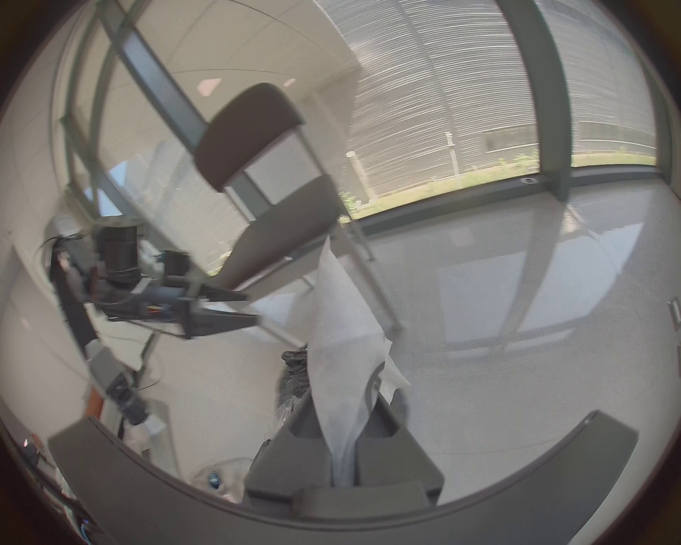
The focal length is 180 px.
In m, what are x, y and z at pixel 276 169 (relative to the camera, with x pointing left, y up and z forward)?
(0.323, 0.528, 0.843)

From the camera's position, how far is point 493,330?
0.40m

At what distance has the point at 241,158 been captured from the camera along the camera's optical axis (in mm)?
485

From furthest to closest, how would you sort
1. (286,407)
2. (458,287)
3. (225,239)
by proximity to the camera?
1. (225,239)
2. (458,287)
3. (286,407)

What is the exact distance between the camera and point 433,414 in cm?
35.8

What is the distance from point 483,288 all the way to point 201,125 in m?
1.41

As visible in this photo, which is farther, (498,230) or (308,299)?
(308,299)

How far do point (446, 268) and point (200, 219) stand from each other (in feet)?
5.34

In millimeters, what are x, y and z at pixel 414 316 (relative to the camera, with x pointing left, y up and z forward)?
(-244, -142, 564)

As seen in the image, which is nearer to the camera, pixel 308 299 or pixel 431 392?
pixel 431 392

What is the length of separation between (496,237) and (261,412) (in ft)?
3.74

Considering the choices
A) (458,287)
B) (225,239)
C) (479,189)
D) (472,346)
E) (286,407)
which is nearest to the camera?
(286,407)

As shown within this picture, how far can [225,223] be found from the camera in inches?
46.35

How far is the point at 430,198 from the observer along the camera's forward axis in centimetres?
80.3

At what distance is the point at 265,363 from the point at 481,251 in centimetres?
100.1

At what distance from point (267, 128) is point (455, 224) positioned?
0.80 meters

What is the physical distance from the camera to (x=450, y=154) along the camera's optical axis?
0.63 meters

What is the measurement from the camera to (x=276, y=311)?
95.2cm

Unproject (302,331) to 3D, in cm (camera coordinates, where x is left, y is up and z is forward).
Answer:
(16.2, -25.7, 76.8)

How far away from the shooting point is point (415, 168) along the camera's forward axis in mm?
726

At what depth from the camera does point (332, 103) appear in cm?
57.7

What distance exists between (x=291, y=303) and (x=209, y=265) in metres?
1.29

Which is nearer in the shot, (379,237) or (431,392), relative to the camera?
(431,392)
